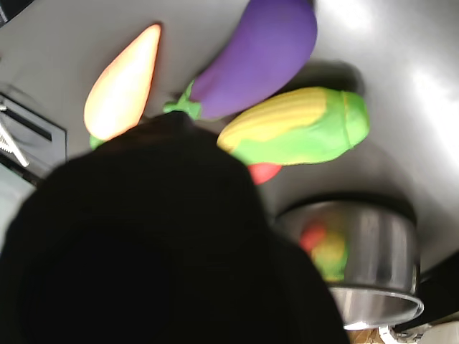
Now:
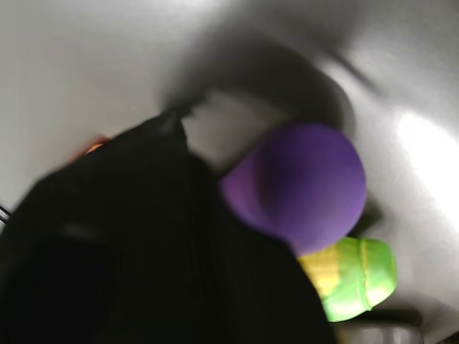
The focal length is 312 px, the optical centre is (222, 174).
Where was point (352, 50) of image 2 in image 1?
out of view
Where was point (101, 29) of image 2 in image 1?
out of view
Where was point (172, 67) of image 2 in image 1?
out of view
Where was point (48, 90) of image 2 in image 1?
out of view
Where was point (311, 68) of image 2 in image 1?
out of view
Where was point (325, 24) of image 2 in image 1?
out of view
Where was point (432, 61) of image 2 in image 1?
out of view
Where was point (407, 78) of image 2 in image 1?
out of view
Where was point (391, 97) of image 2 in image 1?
out of view
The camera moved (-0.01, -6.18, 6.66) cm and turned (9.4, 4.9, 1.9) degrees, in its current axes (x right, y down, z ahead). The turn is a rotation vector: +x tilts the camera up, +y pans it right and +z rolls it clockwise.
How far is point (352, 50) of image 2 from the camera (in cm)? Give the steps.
In image 1: out of view, so can't triangulate
Depth by eye ≈ 8.0 cm
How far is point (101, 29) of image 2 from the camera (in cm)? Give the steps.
In image 1: out of view, so can't triangulate
Depth by eye ≈ 8.9 cm
